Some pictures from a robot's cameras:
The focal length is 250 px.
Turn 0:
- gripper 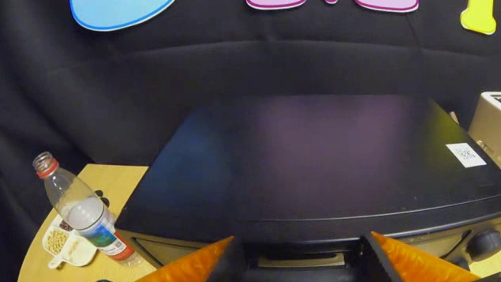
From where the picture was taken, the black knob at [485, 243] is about 111 mm away.
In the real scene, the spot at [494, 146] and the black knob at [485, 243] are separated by 370 mm, point to point.
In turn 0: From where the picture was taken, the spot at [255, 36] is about 449 mm away.
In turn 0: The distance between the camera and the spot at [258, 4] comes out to 406 mm.
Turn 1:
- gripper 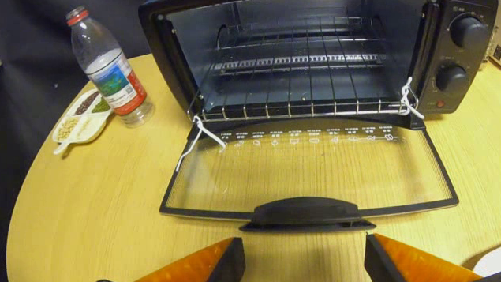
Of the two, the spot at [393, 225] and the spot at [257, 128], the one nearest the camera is the spot at [393, 225].
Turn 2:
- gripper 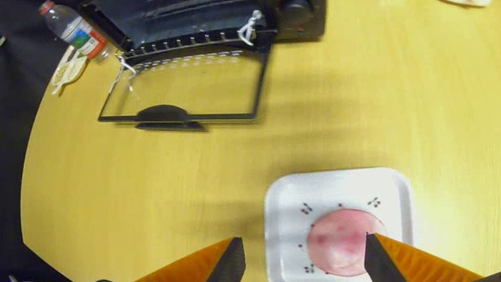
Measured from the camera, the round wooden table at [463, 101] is 229 mm away.
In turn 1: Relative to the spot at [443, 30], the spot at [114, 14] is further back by 374 mm.
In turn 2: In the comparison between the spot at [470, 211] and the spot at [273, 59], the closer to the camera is the spot at [470, 211].
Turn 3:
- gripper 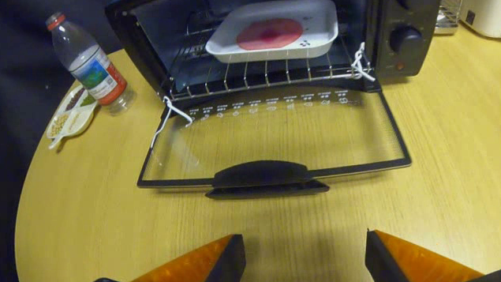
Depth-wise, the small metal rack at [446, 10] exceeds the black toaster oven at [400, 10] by 102 mm.
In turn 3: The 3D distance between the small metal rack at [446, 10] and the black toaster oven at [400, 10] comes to 248 mm.
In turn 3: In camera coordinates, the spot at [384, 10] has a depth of 189 mm.
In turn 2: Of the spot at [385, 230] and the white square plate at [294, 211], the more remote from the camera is the white square plate at [294, 211].
